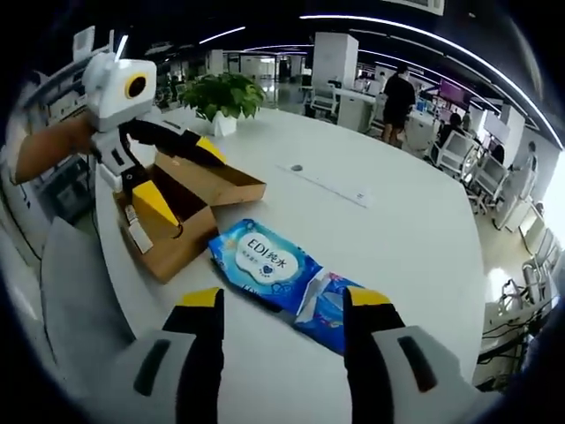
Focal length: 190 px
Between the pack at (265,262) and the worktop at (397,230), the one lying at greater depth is the worktop.
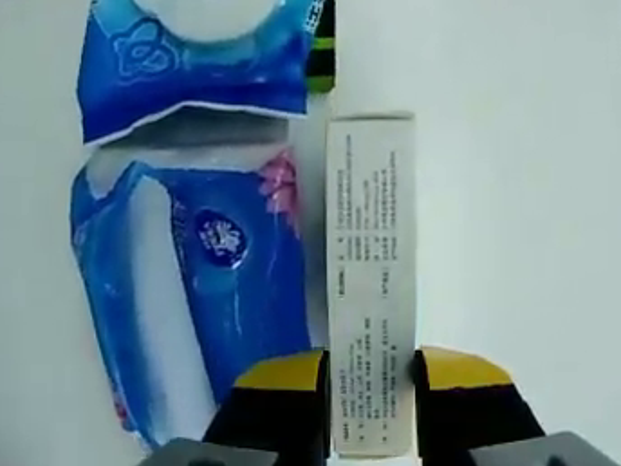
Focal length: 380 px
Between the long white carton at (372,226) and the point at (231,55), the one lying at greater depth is the point at (231,55).
